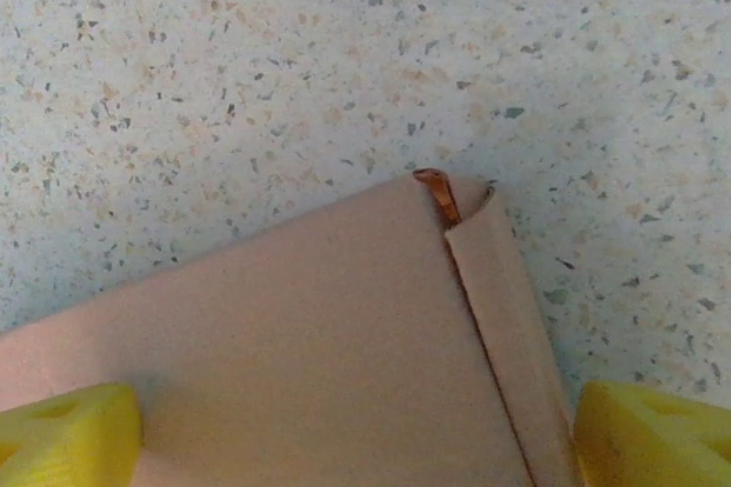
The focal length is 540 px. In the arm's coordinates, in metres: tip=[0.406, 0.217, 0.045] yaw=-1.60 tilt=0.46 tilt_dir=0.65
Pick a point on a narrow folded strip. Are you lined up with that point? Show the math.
Narrow folded strip: at (505, 329)
Where the gripper would land: (356, 408)
Offset right in the image ≈ 0.025 m
Offset up in the image ≈ 0.017 m
Image right, in the arm's axes = (cos(yaw), sin(yaw)) = (cos(-1.60), sin(-1.60)) = (-0.029, -1.000)
Image up, in the arm's axes = (-sin(yaw), cos(yaw)) = (1.000, -0.029)
Move = offset right × image right + offset up × image up = 0.025 × (-0.029, -1.000) + 0.017 × (1.000, -0.029) = (0.016, -0.025) m
Target = tip + move = (0.406, 0.217) + (0.016, -0.025) = (0.422, 0.192) m
Length of the move = √(0.016² + (-0.025)²) = 0.030 m
Lined up (within 0.02 m)? 0.030 ≥ 0.02, so no
